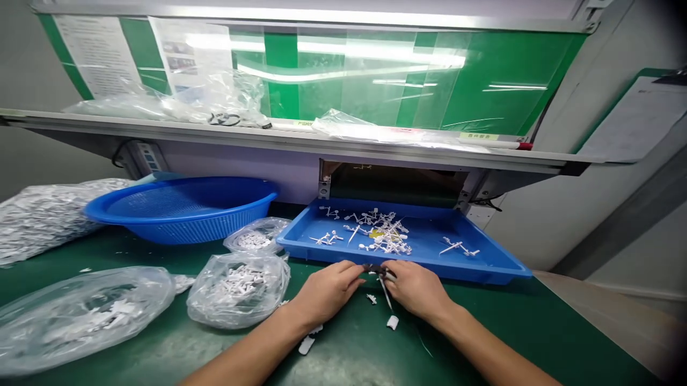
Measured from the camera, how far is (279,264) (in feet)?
1.128

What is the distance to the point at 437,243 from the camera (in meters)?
0.534

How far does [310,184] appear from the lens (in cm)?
68.7

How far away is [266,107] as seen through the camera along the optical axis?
53.7 centimetres

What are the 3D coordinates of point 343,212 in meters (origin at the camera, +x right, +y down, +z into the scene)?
(-0.025, 0.101, 0.645)

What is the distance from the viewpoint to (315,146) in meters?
0.433

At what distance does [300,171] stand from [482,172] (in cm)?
67.6

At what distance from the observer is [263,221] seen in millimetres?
512

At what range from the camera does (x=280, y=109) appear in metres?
0.613

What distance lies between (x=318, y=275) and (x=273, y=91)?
71.3 cm

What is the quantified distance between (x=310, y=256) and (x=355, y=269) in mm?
155

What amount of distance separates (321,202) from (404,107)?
529 millimetres

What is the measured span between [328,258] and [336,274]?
0.502 feet

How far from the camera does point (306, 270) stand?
404mm

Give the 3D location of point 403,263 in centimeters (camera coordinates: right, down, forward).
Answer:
(10.3, 18.1, 32.8)

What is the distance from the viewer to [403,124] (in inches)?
20.45

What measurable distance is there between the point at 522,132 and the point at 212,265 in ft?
2.975

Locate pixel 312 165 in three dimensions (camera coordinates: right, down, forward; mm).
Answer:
(-147, -141, 658)
